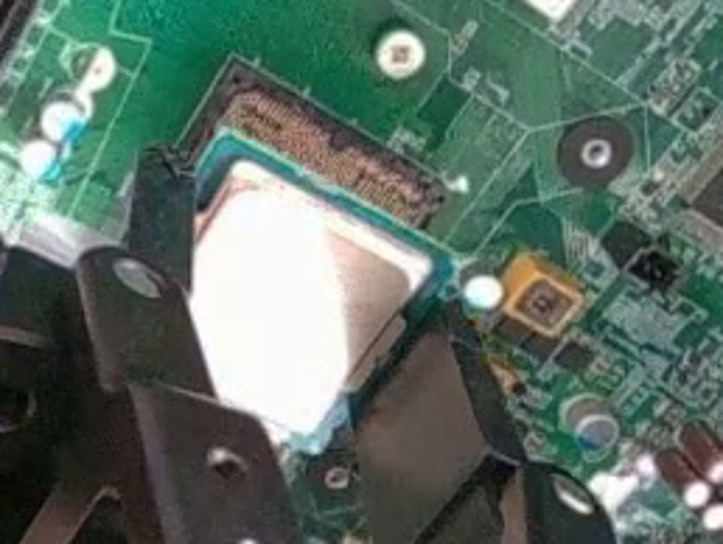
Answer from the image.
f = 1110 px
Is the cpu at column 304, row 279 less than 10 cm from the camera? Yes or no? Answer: no
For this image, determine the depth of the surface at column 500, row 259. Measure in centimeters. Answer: Estimated at 19.5 cm.
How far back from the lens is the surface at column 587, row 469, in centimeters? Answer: 21.7 cm, roughly.
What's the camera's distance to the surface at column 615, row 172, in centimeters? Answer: Maybe 19.1 cm.
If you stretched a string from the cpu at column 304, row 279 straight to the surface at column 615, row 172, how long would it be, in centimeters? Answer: I get 6.5 cm.
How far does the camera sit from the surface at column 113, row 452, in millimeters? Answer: It's about 87 mm away.
